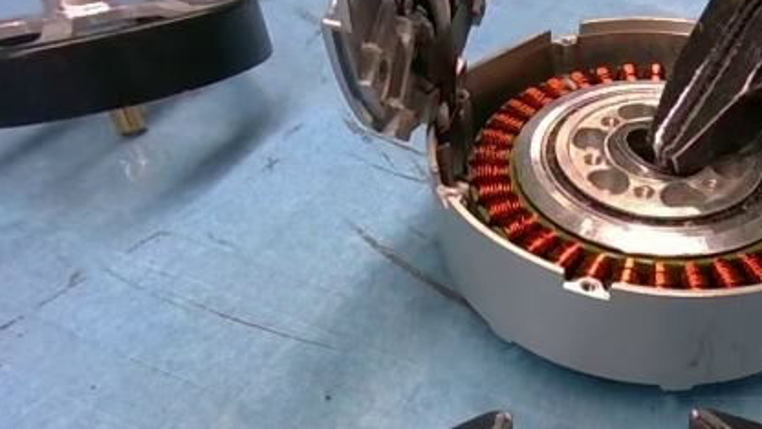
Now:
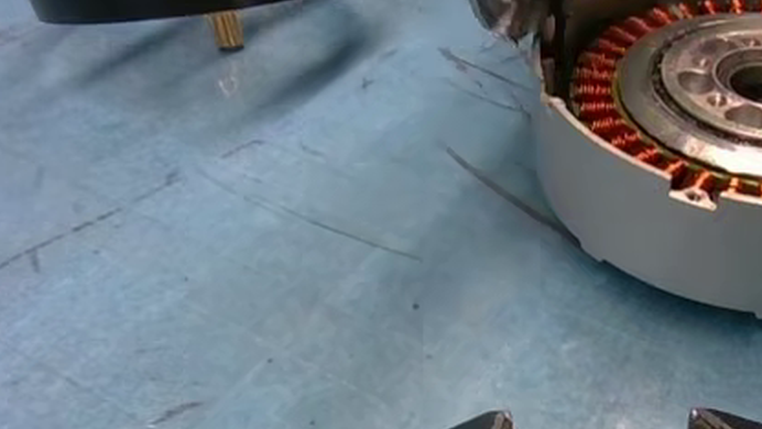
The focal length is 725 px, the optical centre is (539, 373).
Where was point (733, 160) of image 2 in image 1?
[627, 239]
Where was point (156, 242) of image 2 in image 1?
[61, 349]
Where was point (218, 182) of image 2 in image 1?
[124, 279]
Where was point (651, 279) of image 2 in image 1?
[555, 358]
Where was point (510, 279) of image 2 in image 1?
[421, 362]
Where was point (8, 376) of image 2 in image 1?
out of view
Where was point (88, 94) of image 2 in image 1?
out of view
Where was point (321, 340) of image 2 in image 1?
out of view
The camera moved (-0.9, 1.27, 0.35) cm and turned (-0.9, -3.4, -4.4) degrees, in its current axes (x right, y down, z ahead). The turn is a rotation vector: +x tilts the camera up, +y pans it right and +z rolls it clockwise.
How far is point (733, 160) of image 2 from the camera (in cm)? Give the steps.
Match in image 1: (627, 239)
Lens distortion: small
Without the rotation = (627, 239) rotated by (0.9, 3.4, 4.4) degrees = (682, 235)
Disparity in y = 235 - 160 = 75 px
Pixels from centre = 235 - 373 = -138 px
Depth = (focal length * move down - pixels from centre * move ahead) / disparity = (725 * 1.27 - (-138) * 0.35) / 75 = (920.75 - (-48.3)) / 75 = 969.05 / 75 = 12.9 cm
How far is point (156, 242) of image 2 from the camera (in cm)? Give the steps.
Match in image 1: (61, 349)
Lens distortion: small
Without the rotation = (61, 349) rotated by (0.9, 3.4, 4.4) degrees = (124, 305)
Disparity in y = 305 - 242 = 63 px
Pixels from centre = 305 - 373 = -68 px
Depth = (focal length * move down - pixels from centre * move ahead) / disparity = (725 * 1.27 - (-68) * 0.35) / 63 = (920.75 - (-23.8)) / 63 = 944.55 / 63 = 15.0 cm
